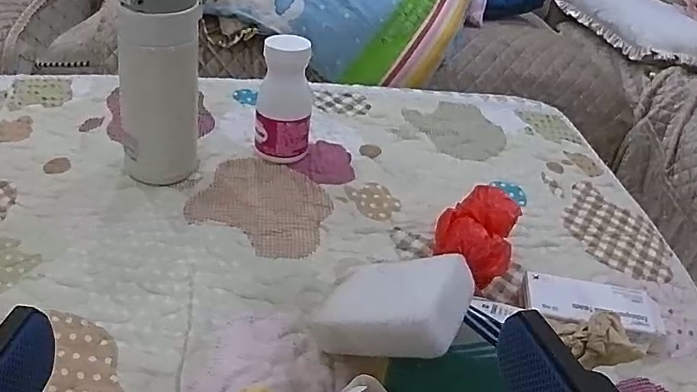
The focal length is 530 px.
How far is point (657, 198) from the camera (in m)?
1.018
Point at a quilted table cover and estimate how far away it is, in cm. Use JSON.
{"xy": [130, 297], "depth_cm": 33.6}
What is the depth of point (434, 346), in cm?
24.9
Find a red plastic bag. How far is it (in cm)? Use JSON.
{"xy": [482, 231], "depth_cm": 34.3}
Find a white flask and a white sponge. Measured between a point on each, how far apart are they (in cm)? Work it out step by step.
White flask: pixel (157, 78), depth ≈ 38.3 cm
White sponge: pixel (396, 304), depth ≈ 26.9 cm
Offset in the image plane ≈ 20.5 cm
Depth offset = 38.3 − 26.9 = 11.4 cm
Straight-line distance = √(offset in the image plane² + depth offset²) = √(20.5² + 11.4²) = 23.5 cm
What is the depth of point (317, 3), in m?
1.013
